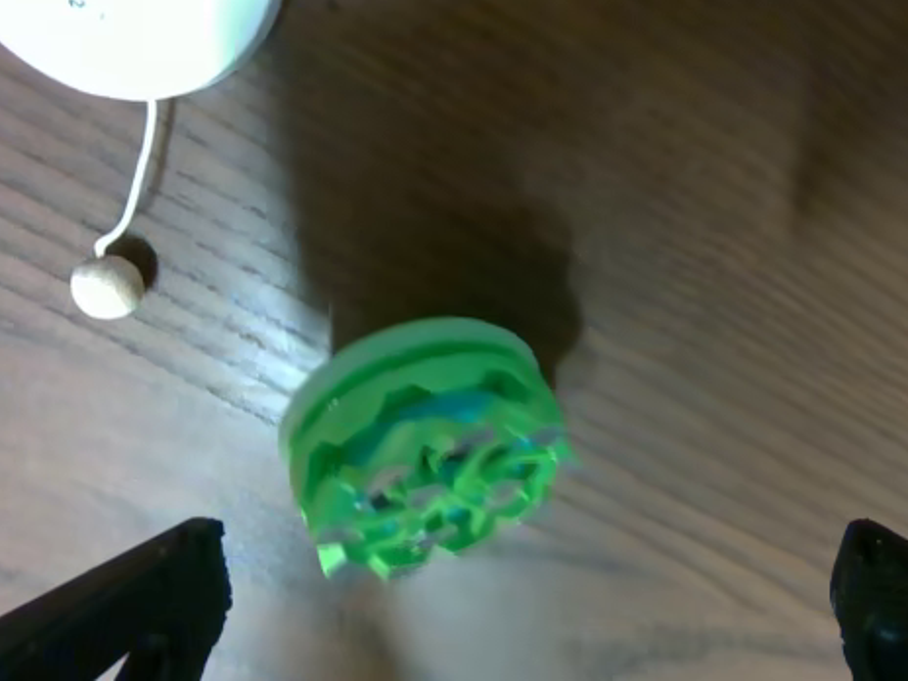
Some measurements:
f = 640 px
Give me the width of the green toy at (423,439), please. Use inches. roughly 1.8 in
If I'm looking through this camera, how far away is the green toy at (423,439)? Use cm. The camera is 9.8 cm from the green toy at (423,439).
